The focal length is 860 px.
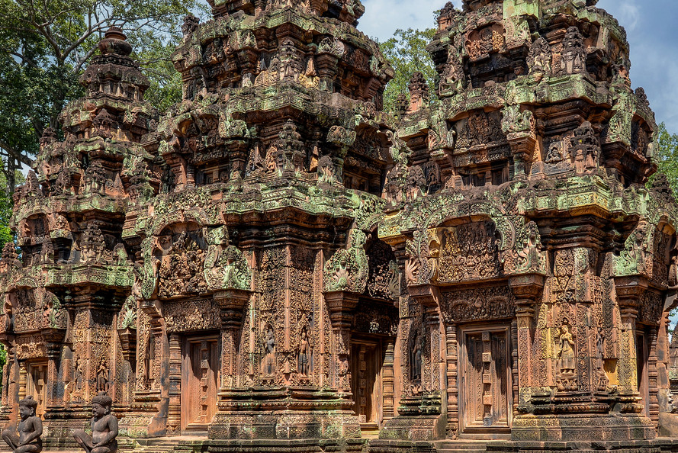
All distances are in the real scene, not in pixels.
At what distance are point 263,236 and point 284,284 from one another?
87 cm

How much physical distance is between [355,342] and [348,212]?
221 cm

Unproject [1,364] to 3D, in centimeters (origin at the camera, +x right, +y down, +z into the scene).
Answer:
(-1012, 418, 2727)

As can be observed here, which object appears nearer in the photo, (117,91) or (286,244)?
(286,244)

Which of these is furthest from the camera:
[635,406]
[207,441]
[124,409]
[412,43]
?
[412,43]

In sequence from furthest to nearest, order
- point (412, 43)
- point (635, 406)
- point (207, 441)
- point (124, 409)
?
point (412, 43) → point (124, 409) → point (207, 441) → point (635, 406)

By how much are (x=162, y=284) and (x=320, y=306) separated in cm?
279

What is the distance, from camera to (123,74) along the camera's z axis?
1947 centimetres

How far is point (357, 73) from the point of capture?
1542 cm

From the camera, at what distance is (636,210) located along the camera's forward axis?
1064 cm

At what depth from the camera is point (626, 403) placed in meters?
10.3

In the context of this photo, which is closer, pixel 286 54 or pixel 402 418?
pixel 402 418

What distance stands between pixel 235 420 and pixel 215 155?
451cm

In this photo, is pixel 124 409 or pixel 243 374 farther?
pixel 124 409

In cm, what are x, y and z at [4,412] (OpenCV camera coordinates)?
(-747, 418, 2027)

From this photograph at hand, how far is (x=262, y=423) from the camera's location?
1298 cm

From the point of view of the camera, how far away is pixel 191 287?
1427 centimetres

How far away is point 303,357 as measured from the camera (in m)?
13.6

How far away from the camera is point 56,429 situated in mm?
17692

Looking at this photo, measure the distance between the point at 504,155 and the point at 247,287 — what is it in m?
4.63

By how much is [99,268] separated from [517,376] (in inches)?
407

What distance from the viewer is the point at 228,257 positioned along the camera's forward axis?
44.7ft

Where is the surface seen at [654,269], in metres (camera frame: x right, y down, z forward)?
(4.15, 0.57, 10.97)
